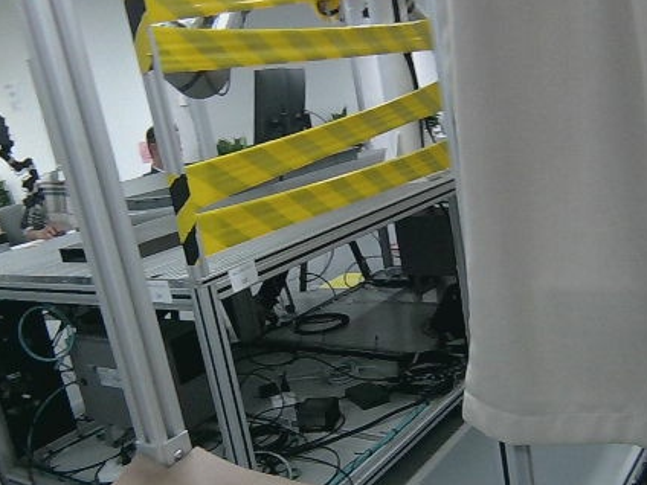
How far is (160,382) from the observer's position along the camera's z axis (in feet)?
2.29

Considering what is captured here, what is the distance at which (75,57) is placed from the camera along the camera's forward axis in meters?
0.67

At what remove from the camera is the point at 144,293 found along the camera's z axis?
70.2 centimetres

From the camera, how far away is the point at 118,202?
695mm

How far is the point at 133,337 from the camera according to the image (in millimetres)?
686

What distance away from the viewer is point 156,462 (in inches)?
27.74

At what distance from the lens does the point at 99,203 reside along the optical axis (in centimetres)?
68.2

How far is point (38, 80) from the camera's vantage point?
0.66 m

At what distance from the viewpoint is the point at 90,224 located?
26.84 inches
